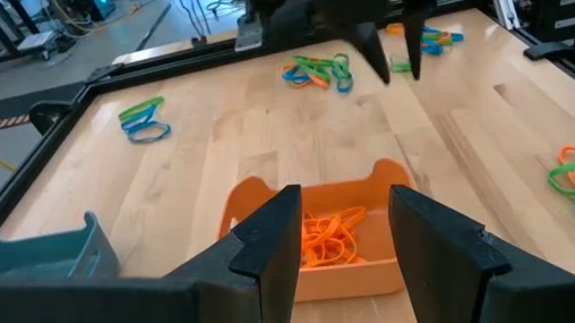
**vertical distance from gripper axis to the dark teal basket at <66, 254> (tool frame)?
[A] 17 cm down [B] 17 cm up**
[A] 17 cm down

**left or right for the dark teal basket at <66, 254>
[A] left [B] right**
[A] left

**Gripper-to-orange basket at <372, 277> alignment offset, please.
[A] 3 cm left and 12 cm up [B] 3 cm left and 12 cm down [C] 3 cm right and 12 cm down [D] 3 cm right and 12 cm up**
[C] 3 cm right and 12 cm down

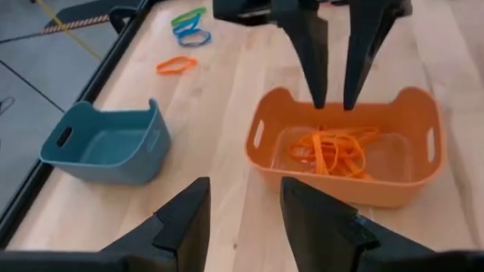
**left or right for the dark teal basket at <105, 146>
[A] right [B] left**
[B] left

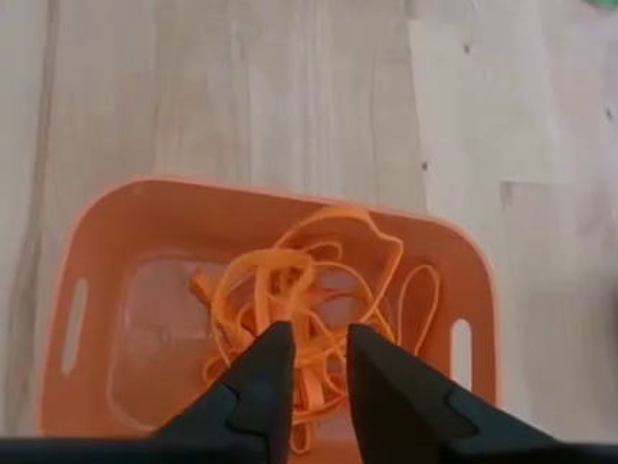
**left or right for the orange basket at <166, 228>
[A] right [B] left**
[B] left

